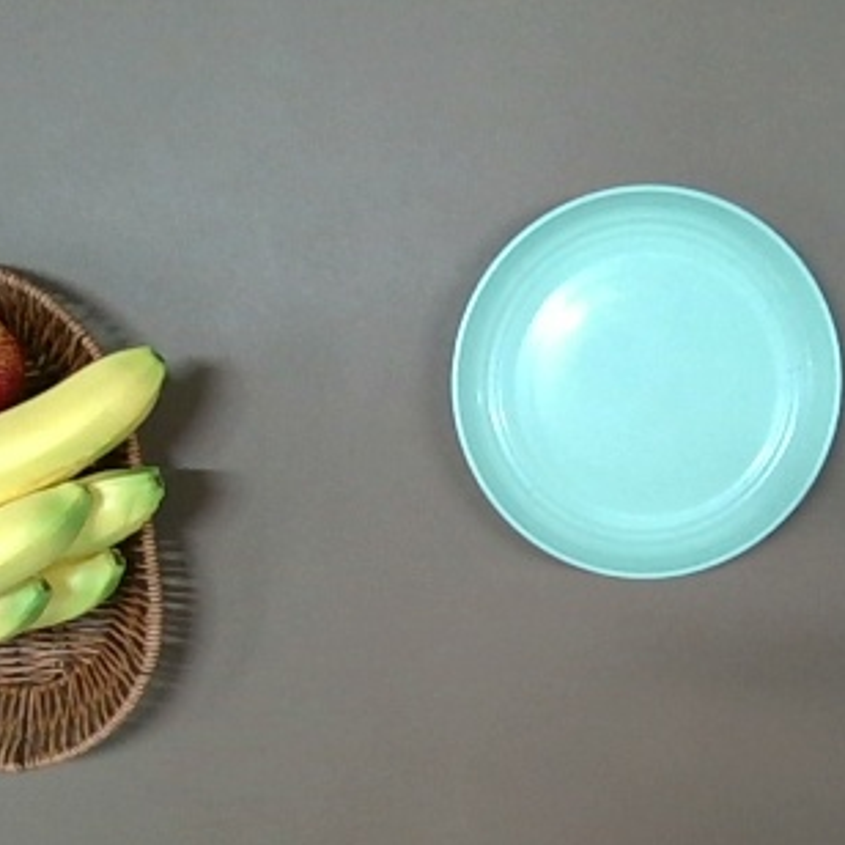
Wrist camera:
> Suppose the picture is rotated 270 degrees clockwise. Is the pale mint-green plate near (648, 344) then in the top or bottom half?
Top
> Would the pale mint-green plate near (648, 344) have to move leftward in the picture to reach its centre?
Yes
